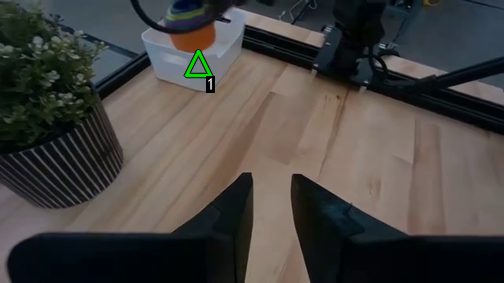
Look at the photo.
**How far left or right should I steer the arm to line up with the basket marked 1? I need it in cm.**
10.6 cm to the left

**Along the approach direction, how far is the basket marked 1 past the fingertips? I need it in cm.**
35.5 cm

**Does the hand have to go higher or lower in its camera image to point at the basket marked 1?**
up

